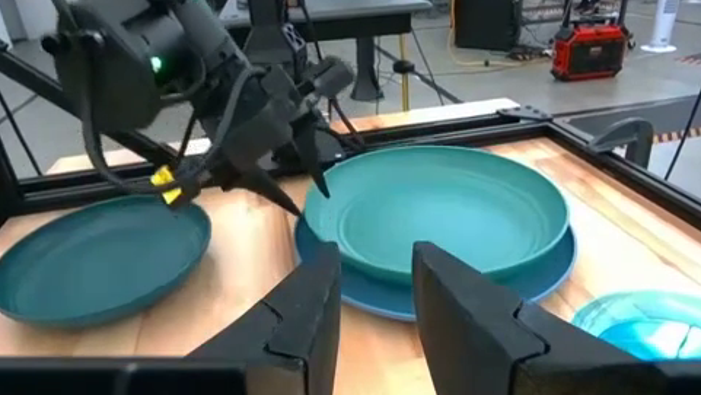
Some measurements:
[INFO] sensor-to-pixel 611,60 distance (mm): 3438
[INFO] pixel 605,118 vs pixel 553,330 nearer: pixel 553,330
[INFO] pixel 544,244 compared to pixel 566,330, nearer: pixel 566,330
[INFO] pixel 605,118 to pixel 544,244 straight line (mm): 2768
